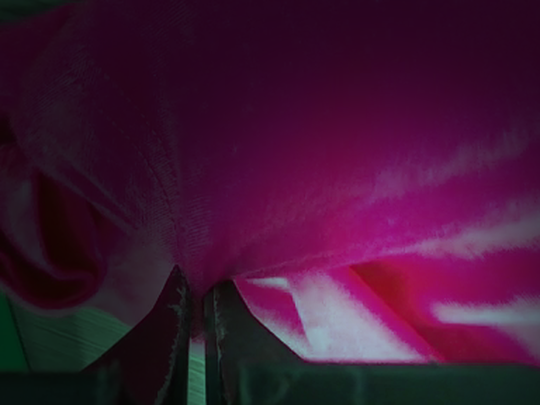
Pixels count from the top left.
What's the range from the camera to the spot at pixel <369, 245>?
14.2 centimetres
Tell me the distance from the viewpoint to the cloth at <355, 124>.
13.1 centimetres
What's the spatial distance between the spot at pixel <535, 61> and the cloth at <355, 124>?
3.8 centimetres
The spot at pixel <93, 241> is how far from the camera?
15.7 centimetres
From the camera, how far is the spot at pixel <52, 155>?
14.0 centimetres
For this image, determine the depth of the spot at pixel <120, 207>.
14.3 centimetres
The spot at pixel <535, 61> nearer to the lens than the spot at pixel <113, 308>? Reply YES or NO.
YES
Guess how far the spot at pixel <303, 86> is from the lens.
12.9 centimetres
